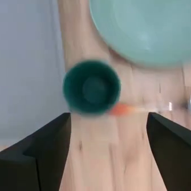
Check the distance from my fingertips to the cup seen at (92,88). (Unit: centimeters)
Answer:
The cup seen at (92,88) is 22.8 centimeters away.
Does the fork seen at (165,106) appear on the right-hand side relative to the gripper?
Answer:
yes
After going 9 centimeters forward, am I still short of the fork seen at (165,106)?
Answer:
yes
